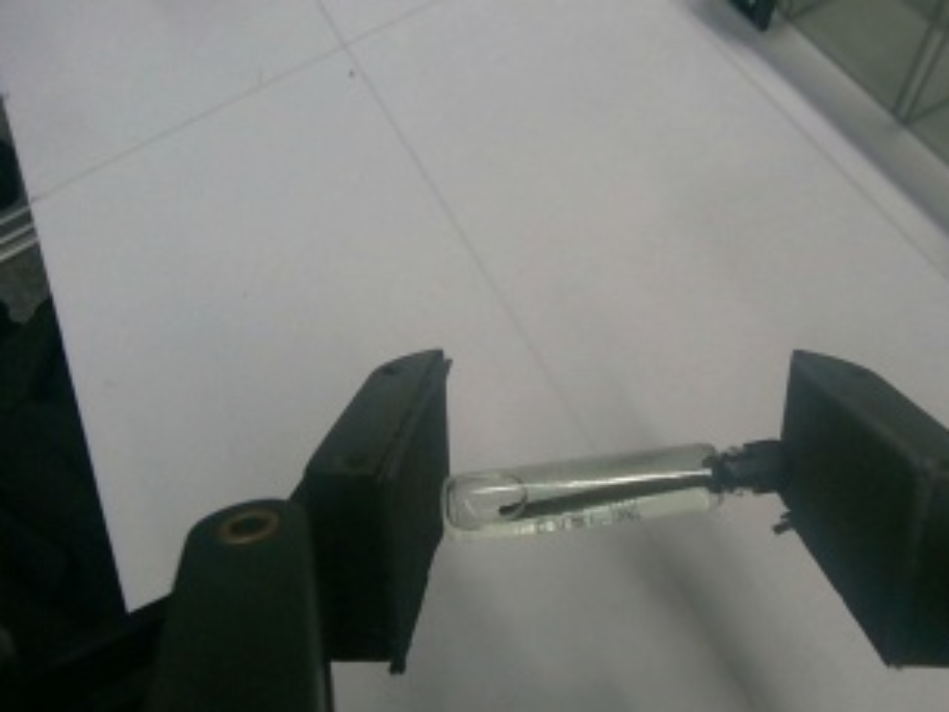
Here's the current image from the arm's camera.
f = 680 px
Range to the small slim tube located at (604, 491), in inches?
3.2 in

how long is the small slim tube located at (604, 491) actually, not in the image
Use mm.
33 mm

